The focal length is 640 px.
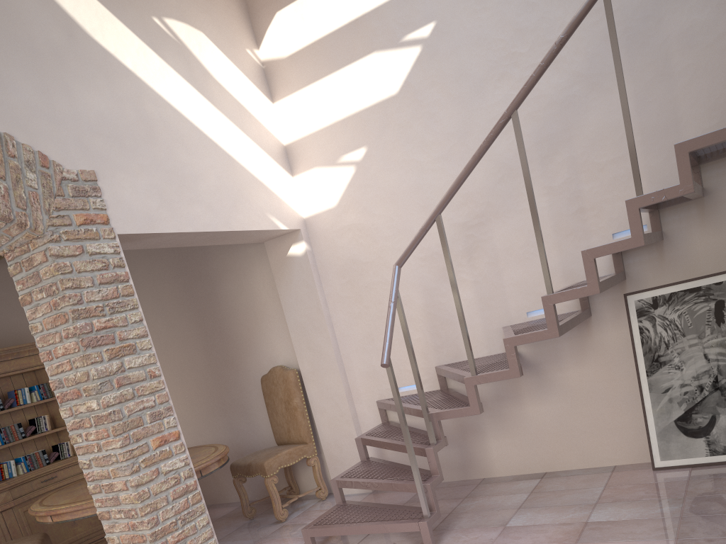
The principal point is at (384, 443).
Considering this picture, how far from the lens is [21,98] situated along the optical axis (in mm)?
3204

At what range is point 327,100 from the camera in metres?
4.76

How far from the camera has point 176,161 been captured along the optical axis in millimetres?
4045

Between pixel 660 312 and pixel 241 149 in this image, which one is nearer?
pixel 660 312

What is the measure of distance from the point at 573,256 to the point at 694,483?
1661 mm

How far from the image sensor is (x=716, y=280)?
3847 mm

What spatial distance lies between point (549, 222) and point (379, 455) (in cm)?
229

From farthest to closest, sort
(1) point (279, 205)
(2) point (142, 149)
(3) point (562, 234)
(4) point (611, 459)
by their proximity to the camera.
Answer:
(1) point (279, 205) > (4) point (611, 459) > (3) point (562, 234) > (2) point (142, 149)

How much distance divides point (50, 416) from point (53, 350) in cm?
305

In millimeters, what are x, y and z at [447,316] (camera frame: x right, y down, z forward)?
(468, -952, 4830)

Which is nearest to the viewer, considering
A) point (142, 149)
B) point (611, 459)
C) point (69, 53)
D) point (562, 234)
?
point (69, 53)

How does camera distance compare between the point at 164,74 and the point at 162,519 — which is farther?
the point at 164,74

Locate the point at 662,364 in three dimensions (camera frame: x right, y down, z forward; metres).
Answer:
(1.77, -0.50, 4.10)

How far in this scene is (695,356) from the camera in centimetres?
399

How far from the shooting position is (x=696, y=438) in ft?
13.4

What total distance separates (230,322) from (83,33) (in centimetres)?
256

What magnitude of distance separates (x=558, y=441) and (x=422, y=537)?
1476 millimetres

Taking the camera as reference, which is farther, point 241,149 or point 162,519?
point 241,149

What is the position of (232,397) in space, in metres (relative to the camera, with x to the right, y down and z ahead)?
(-1.44, -0.44, 6.07)

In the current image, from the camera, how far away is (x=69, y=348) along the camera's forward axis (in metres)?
3.39

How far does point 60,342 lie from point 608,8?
318 cm

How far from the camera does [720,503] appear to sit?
3.51 meters

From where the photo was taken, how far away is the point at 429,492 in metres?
3.92
